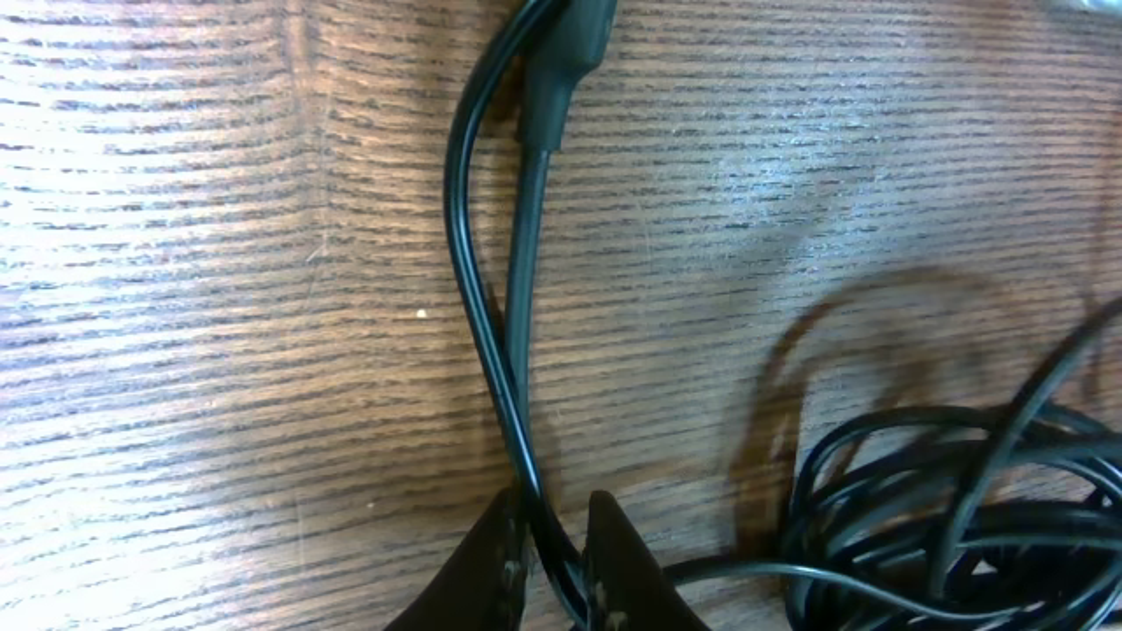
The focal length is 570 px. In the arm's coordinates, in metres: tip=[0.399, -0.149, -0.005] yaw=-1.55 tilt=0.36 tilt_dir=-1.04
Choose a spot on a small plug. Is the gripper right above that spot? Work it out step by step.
Small plug: at (567, 51)
Going straight down, the gripper lands at: (550, 506)
Gap right in the image: about 0.001 m
Gap up in the image: about 0.072 m
Image right, in the arm's axes = (cos(yaw), sin(yaw)) = (cos(-1.55), sin(-1.55)) = (0.021, -1.000)
Image up, in the arm's axes = (-sin(yaw), cos(yaw)) = (1.000, 0.021)
Move = gap right * image right + gap up * image up = 0.001 * (0.021, -1.000) + 0.072 * (1.000, 0.021) = (0.072, 0.001) m
Target = tip + move = (0.399, -0.149) + (0.072, 0.001) = (0.471, -0.148) m
Length of the move = sqrt(0.072^2 + 0.001^2) = 0.072 m
Lined up (within 0.02 m)? 0.072 >= 0.02, so no
